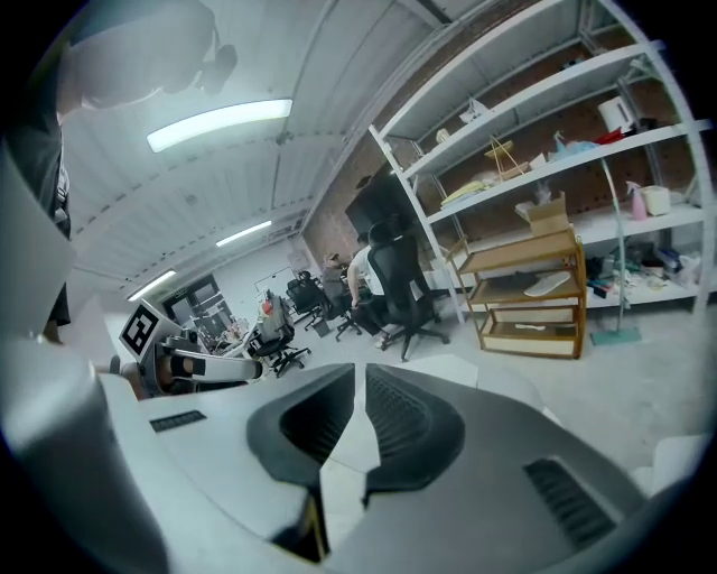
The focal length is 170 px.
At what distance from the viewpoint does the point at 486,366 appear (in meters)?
0.903

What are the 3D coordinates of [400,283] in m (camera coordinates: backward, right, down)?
(-1.231, 0.293, -0.001)

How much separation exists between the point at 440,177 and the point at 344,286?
1.781 m

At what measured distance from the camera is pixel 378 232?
45.43 inches

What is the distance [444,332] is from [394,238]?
0.993 m

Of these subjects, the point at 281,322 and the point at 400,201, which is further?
the point at 281,322

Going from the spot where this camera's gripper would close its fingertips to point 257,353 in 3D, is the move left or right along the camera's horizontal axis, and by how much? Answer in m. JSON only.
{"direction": "left", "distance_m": 1.424}

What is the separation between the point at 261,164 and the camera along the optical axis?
75.67 inches

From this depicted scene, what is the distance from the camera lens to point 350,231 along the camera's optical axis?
324.3cm

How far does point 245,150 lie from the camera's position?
1.476 metres

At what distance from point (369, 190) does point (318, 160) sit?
61.60 inches

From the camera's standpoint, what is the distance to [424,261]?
2276 mm

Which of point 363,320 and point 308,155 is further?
point 308,155

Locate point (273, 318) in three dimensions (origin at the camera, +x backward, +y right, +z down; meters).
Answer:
(-2.255, -1.258, 0.516)

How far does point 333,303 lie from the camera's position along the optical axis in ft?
7.689

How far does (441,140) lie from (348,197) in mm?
2083

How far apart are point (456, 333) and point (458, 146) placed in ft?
4.876

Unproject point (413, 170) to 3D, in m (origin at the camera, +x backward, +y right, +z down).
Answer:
(-1.123, 0.405, -0.859)

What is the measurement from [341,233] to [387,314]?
8.531ft

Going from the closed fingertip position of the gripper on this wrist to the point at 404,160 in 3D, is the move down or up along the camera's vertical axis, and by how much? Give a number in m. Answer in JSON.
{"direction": "up", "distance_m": 1.493}

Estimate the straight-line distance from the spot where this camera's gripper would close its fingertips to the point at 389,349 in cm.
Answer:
167.9

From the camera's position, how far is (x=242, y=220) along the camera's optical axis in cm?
303.3

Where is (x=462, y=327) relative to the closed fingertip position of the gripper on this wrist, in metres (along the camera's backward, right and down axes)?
(-1.267, 0.923, 0.353)

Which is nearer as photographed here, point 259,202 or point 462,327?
point 462,327

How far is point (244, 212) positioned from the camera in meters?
2.832
